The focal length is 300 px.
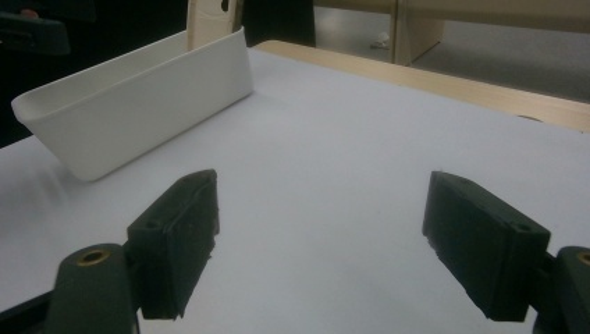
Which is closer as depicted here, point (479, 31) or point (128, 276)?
point (128, 276)

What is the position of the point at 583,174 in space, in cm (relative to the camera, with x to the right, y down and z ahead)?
(23.6, 0.5, 24.5)

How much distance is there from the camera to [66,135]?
31.1 cm

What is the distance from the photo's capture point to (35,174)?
0.387m

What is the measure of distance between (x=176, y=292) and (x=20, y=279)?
30.0 centimetres

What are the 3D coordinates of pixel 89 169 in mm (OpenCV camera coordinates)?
(-233, 1, 342)

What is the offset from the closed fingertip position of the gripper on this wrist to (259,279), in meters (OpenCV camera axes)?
(-0.035, 0.076, 0.118)

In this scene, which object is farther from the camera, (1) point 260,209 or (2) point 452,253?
(1) point 260,209

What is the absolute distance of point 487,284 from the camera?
0.071m

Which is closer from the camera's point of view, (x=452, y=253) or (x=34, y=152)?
(x=452, y=253)

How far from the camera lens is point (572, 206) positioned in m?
0.225

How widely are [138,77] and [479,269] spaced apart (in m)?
0.361

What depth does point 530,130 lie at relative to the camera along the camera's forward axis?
0.971 ft

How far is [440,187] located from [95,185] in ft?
1.246

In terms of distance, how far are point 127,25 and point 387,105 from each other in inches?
32.01

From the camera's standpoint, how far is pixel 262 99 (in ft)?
1.450

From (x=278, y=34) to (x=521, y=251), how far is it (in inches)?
58.76

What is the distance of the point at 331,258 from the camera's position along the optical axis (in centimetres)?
23.3

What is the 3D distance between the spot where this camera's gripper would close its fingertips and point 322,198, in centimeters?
17.0

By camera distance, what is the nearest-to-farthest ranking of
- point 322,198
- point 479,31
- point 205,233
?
point 205,233, point 322,198, point 479,31

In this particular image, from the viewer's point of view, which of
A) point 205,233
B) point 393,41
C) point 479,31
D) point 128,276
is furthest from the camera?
point 479,31

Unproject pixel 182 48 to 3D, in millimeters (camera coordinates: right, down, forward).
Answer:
(-164, -179, 446)

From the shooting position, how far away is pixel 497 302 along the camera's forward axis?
0.230 ft

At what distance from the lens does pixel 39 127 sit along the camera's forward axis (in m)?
0.296

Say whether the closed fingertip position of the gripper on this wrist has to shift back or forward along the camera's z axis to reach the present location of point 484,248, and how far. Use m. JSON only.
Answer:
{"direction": "back", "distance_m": 0.040}

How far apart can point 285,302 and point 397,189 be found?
0.451ft

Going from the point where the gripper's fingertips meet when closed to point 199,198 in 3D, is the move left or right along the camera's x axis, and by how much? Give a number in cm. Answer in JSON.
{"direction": "left", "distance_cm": 3.4}
